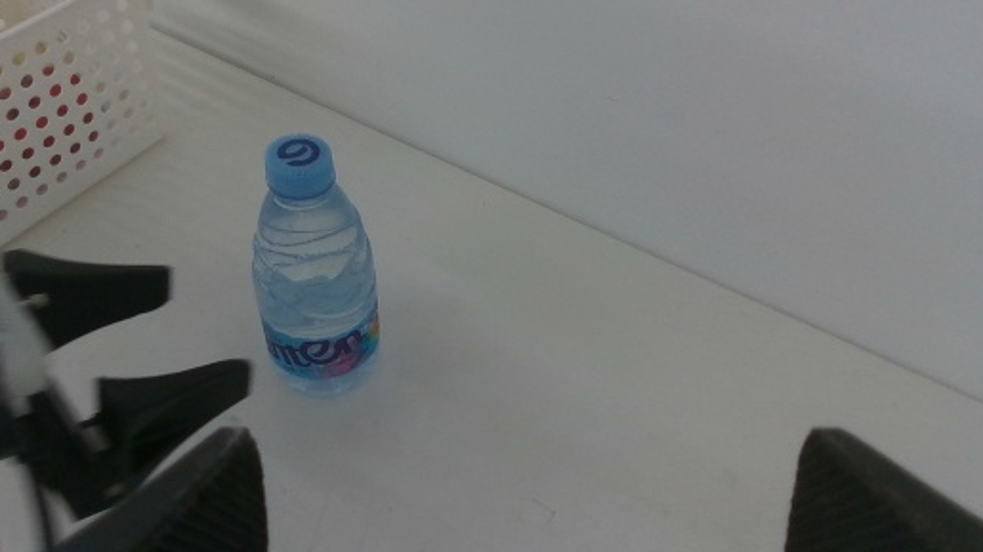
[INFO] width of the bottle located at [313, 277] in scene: 61 mm
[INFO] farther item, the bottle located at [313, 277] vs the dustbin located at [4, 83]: The dustbin
